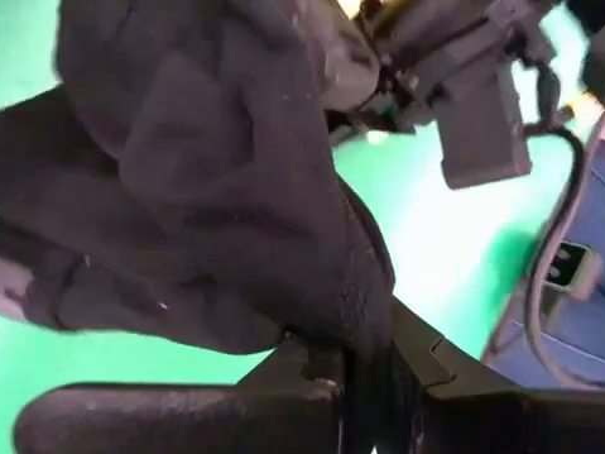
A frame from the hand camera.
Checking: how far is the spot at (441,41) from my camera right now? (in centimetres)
17.8 centimetres
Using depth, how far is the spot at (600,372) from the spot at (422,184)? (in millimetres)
458 millimetres
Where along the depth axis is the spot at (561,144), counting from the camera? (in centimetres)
39.6 centimetres
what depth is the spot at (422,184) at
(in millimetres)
332 millimetres
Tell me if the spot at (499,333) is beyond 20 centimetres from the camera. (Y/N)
Y
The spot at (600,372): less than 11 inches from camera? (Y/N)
N
